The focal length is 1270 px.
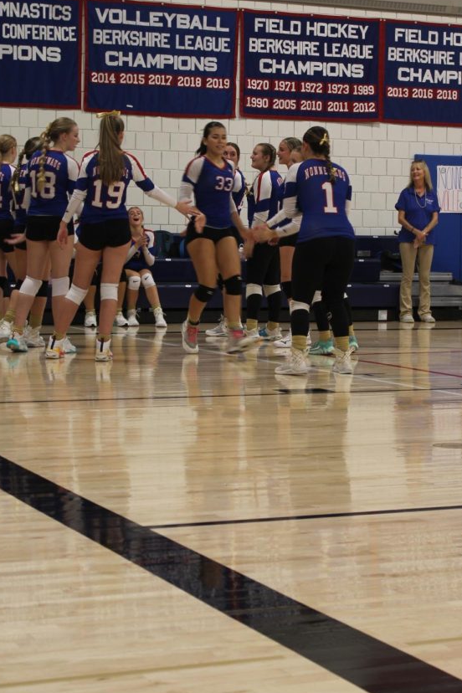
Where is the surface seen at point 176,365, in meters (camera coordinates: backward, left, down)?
(-9.65, 0.42, 0.14)

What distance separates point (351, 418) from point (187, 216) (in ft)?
11.6

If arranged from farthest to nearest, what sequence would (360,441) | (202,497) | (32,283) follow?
(32,283), (360,441), (202,497)

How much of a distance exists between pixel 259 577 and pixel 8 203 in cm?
881

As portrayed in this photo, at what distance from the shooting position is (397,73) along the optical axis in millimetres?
17304

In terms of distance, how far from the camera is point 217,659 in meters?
2.70

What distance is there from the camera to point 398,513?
427 cm

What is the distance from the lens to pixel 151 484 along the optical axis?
15.7 feet

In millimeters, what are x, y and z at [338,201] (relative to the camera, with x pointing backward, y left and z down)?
(-8746, -742, -1002)

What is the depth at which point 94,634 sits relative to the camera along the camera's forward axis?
288 cm

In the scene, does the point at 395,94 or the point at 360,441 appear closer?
the point at 360,441

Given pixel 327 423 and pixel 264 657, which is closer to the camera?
pixel 264 657

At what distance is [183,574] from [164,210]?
43.4 ft

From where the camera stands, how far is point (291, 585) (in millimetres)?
3319

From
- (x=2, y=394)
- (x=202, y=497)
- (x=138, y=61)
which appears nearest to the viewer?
(x=202, y=497)

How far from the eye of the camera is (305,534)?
393 cm

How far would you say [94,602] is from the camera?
316cm

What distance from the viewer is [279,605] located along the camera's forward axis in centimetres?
313

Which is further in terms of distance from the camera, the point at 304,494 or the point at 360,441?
the point at 360,441

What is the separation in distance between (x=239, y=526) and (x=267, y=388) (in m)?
3.99

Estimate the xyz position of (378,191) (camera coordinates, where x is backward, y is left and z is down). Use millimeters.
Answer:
(-17406, -2030, -2133)

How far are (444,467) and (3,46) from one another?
37.7ft

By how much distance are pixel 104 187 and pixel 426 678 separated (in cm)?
709
